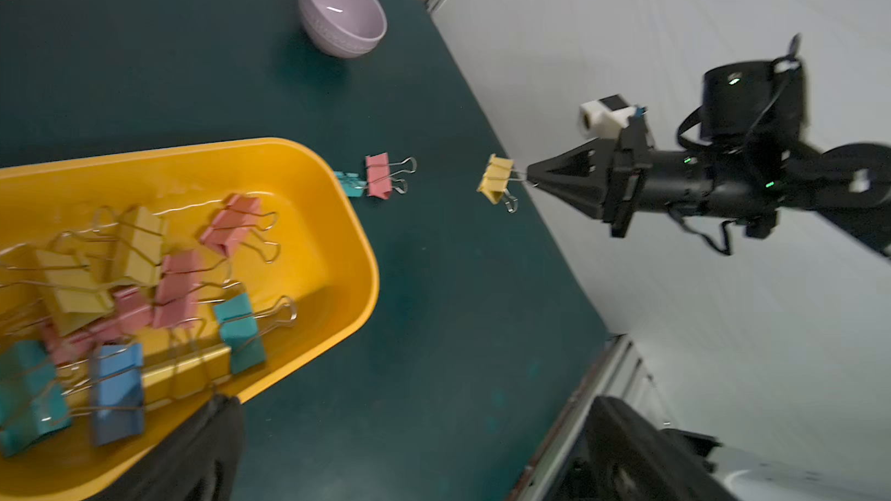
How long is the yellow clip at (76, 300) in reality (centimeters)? It's about 5 centimeters long.
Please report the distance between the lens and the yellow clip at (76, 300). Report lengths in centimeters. 22 centimeters.
